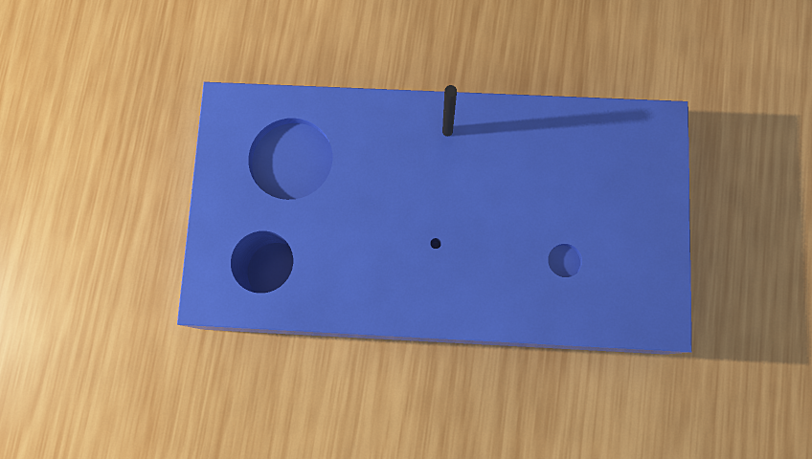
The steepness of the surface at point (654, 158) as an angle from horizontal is 0 degrees.
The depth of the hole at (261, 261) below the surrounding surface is 3 cm.
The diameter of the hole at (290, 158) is 4 cm.
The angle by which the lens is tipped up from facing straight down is 11 degrees.
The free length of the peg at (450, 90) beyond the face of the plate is 5 cm.
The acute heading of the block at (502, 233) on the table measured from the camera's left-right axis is 3 degrees.
